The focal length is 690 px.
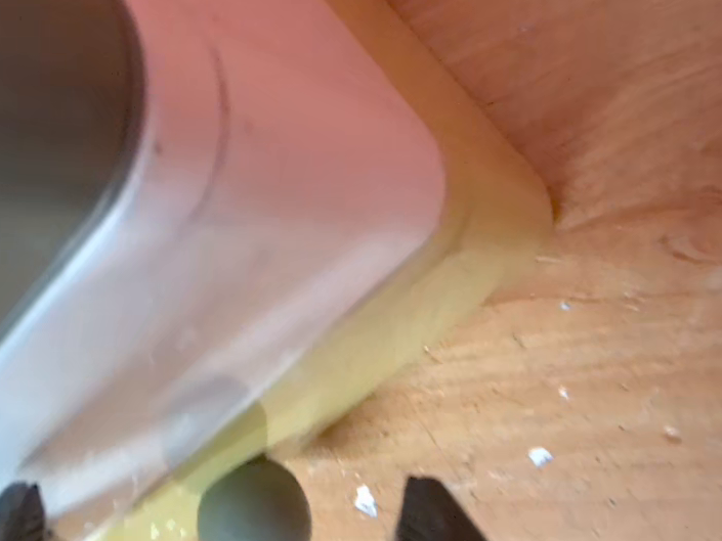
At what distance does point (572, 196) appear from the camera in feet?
0.610

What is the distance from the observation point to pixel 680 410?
0.582 ft

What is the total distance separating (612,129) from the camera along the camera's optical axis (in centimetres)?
18.1

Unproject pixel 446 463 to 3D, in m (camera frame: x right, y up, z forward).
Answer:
(0.020, -0.045, 0.203)

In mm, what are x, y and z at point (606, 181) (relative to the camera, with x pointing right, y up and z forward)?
(58, 22, 182)

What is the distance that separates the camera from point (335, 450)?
0.219 m

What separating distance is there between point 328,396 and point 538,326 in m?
0.055

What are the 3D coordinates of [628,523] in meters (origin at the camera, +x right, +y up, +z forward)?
(0.057, -0.050, 0.183)

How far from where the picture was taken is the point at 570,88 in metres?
0.185

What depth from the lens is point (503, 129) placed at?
193mm

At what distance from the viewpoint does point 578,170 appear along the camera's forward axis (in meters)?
0.185

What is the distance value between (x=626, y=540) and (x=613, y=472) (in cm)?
1.3

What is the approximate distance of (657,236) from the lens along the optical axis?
0.178 metres

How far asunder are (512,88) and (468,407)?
0.262 ft

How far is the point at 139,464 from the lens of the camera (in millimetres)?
139
